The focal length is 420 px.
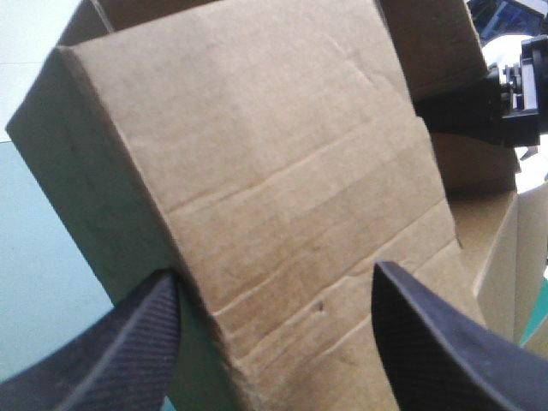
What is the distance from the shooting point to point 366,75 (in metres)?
0.163

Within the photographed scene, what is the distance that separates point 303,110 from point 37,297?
39.8cm

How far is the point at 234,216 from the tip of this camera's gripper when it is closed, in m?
0.026

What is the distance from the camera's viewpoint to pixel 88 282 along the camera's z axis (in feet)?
1.498

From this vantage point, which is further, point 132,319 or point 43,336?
point 43,336

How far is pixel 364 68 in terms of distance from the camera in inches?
6.40

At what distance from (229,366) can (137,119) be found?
0.072 meters

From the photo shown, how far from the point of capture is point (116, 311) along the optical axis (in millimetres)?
92

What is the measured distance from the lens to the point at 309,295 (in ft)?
0.444

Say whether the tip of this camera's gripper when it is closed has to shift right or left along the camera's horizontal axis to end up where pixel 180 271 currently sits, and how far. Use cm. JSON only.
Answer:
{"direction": "left", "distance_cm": 2.6}

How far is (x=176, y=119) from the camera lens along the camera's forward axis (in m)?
0.115

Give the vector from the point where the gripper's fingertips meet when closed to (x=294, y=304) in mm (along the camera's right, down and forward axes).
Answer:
(6, 6, 12)

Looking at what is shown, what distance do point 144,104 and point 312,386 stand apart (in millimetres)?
98

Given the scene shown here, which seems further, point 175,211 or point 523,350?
point 175,211

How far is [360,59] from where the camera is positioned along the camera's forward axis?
162 millimetres

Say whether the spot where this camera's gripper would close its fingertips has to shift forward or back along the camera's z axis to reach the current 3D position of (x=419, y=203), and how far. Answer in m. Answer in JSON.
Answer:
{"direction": "forward", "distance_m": 0.052}

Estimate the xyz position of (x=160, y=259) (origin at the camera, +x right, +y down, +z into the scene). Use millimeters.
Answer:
(-32, 22, 122)

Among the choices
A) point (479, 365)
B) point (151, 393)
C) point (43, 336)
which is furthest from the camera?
point (43, 336)

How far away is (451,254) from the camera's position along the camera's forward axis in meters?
0.180

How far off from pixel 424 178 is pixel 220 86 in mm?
97

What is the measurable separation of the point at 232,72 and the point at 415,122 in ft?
0.285

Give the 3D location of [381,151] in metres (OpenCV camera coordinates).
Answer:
(0.042, -0.013, 0.162)

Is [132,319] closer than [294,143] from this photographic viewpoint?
Yes

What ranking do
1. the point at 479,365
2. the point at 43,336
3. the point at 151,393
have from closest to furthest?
the point at 479,365 → the point at 151,393 → the point at 43,336

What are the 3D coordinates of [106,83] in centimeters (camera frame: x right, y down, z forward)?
(-4.1, -2.5, 10.6)

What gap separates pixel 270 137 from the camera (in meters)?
0.133

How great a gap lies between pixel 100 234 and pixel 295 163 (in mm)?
76
